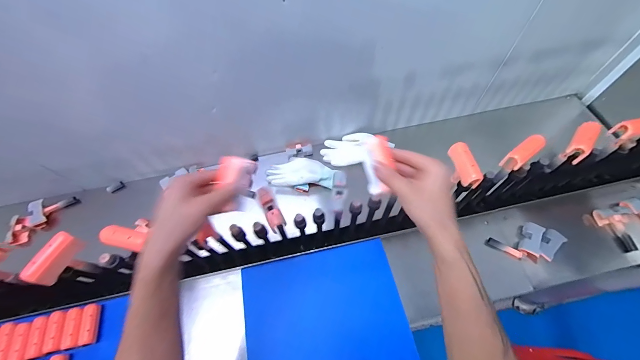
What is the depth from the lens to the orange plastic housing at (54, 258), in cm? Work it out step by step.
Opposite edges: (72, 235), (30, 283)
Actual size across the line of sight ≈ 9.7 cm
Apparent size = √((72 − 30)² + (283 − 235)²) = 64 px
Focal length ≈ 280 px
Depth = focal length × actual size / apparent size = 280 × 9.7 / 64 = 42.4 cm
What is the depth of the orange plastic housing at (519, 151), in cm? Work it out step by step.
Opposite edges: (504, 169), (543, 135)
Actual size across the line of sight ≈ 9.2 cm
Apparent size = √((543 − 504)² + (169 − 135)²) = 52 px
Depth = focal length × actual size / apparent size = 280 × 9.2 / 52 = 49.5 cm
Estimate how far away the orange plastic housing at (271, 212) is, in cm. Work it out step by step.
Opposite edges: (258, 189), (278, 231)
Actual size across the line of sight ≈ 7.7 cm
Apparent size = √((278 − 258)² + (231 − 189)²) = 47 px
Depth = focal length × actual size / apparent size = 280 × 7.7 / 47 = 45.9 cm
